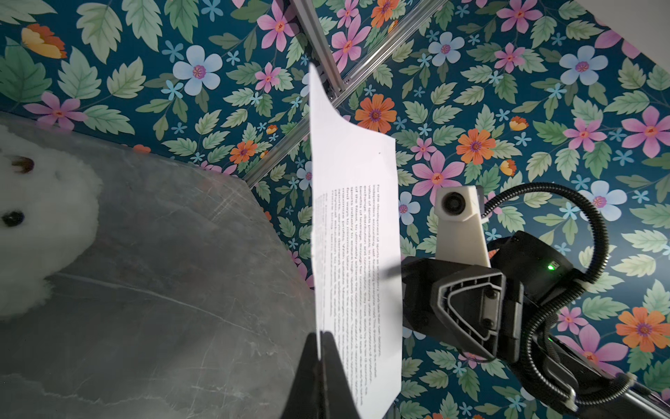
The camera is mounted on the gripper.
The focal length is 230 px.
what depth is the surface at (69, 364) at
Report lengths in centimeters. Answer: 21.1 cm
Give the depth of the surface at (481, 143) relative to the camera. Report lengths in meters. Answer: 0.618 m
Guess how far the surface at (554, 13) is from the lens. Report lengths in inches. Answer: 23.7 in
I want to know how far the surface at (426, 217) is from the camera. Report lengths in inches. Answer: 25.4 in
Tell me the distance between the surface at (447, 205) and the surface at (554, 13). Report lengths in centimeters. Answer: 76.0 cm
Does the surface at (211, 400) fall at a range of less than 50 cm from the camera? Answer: yes
